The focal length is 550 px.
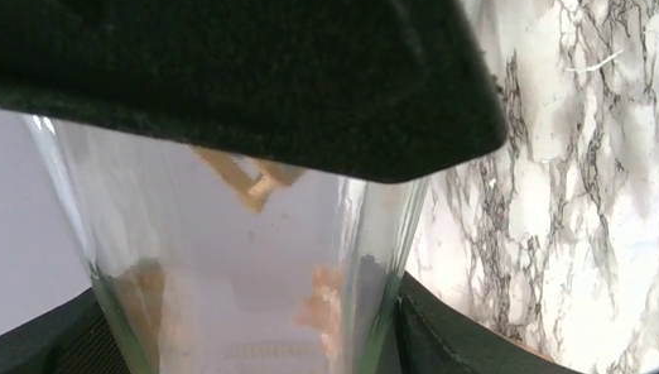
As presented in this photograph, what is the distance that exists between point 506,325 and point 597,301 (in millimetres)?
90

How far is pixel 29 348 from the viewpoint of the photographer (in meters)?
0.080

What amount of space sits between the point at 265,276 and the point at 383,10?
0.052 meters

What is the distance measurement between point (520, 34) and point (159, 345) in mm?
340

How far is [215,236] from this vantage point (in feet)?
0.255

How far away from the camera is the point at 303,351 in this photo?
10.0 cm

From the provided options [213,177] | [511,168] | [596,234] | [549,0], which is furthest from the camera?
[511,168]

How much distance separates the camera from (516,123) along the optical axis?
14.84 inches

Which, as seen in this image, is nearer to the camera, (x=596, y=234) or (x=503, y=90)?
(x=596, y=234)

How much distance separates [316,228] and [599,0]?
0.291 metres

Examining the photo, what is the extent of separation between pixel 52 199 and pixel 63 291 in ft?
0.369

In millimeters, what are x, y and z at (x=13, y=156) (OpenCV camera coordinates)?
(-366, -36, 604)

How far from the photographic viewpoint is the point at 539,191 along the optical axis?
35.8 centimetres

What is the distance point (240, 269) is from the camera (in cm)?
8.3

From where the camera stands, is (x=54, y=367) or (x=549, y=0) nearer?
(x=54, y=367)

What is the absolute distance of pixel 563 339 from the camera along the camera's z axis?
343mm

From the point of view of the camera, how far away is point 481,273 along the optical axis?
42.2 cm

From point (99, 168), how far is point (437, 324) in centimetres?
6.2

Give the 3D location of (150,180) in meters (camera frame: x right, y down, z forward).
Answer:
(-0.024, -0.001, 0.070)

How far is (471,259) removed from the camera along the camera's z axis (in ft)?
1.433

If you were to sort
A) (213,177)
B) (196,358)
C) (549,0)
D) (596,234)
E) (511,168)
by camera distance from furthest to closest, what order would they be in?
1. (511,168)
2. (549,0)
3. (596,234)
4. (196,358)
5. (213,177)

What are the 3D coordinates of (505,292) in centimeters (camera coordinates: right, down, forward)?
(12.4, 7.5, 39.6)

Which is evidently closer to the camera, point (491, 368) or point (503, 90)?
point (491, 368)
